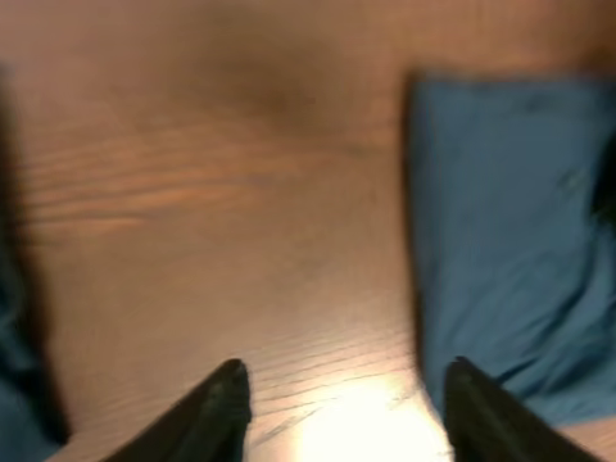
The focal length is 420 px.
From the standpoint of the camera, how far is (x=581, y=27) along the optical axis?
0.348m

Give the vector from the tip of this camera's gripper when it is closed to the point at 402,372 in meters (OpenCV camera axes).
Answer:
(0.068, 0.080, 0.233)

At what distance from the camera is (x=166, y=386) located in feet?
1.079

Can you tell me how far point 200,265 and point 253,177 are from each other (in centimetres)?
8.0

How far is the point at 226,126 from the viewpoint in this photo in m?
0.344

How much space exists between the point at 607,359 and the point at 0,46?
0.555 meters

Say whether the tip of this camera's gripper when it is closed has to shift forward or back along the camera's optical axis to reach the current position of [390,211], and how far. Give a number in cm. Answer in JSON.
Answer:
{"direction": "forward", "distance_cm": 24.3}

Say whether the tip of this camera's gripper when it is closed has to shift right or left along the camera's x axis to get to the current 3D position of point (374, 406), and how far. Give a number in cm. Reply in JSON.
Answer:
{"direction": "right", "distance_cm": 4.5}

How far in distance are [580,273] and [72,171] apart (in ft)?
1.389

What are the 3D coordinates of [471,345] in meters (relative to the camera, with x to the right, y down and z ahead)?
(0.134, 0.094, 0.329)

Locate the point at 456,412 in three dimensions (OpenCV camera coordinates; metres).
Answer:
(0.030, 0.037, 0.083)

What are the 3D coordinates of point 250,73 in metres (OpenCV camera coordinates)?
(-0.046, -0.129, 0.347)

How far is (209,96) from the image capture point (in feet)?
1.134

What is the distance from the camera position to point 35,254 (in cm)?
33.7

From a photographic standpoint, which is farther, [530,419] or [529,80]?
[529,80]

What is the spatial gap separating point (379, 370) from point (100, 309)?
0.221 meters

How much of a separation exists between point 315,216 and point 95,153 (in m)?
0.179

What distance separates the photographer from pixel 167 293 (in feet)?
1.097

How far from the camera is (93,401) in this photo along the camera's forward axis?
32.9cm

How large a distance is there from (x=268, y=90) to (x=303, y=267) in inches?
5.81

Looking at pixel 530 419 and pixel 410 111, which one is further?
pixel 410 111

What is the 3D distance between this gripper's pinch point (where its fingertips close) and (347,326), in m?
0.241

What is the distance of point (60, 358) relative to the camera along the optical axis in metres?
0.331

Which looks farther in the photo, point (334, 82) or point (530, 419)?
point (334, 82)

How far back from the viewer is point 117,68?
34.8 centimetres
